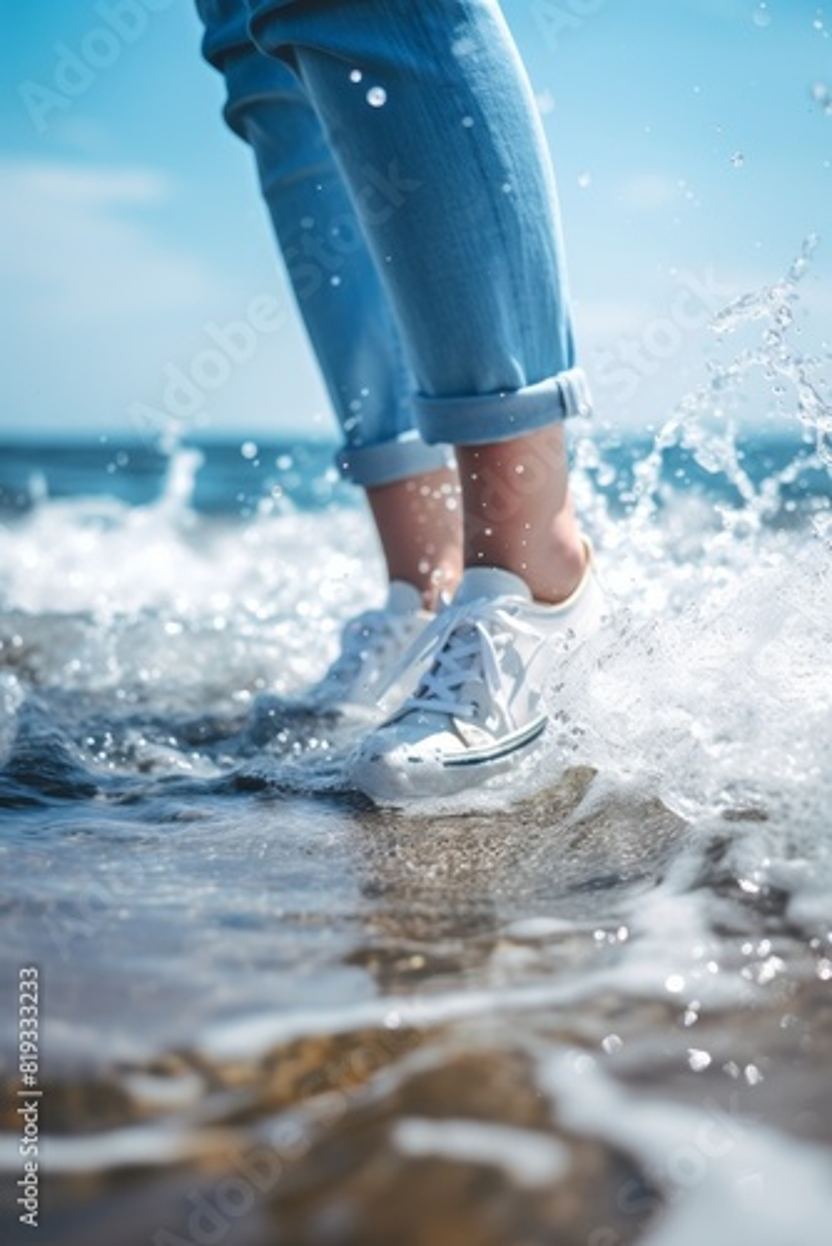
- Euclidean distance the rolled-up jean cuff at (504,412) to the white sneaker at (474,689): 0.21 m
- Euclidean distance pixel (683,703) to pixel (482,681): 0.17 m
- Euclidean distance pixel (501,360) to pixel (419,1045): 0.62 m
